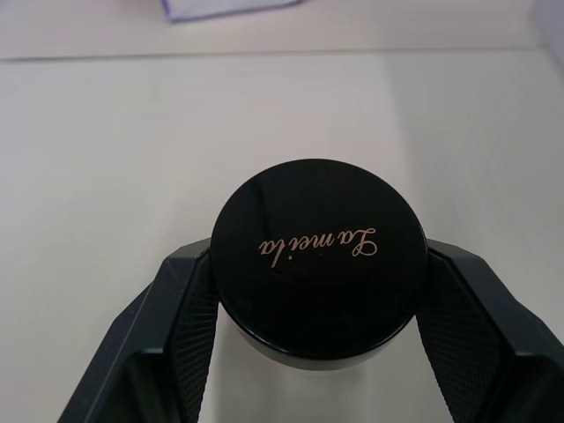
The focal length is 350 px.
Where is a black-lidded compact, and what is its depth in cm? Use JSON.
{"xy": [318, 250], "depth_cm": 7.6}
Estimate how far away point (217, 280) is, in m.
0.075
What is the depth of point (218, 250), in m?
0.078
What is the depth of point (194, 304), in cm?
6.6
